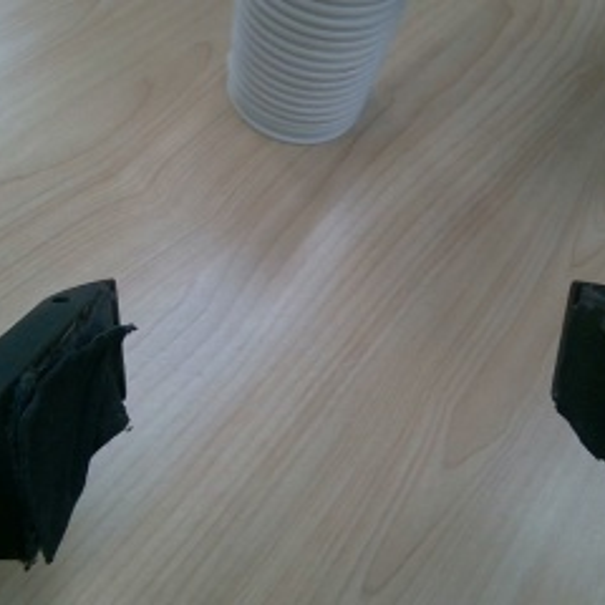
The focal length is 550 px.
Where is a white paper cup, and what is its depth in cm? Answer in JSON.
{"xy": [308, 49], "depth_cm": 22.5}
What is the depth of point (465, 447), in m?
0.226
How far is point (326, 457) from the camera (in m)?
0.214
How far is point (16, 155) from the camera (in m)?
0.245
